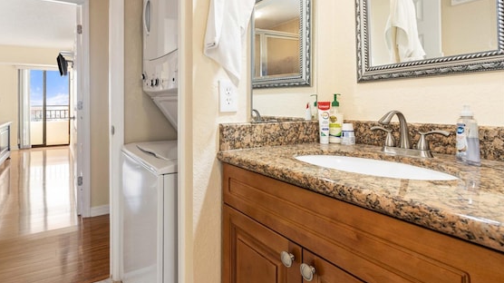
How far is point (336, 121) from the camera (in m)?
1.350
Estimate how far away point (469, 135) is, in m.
0.923
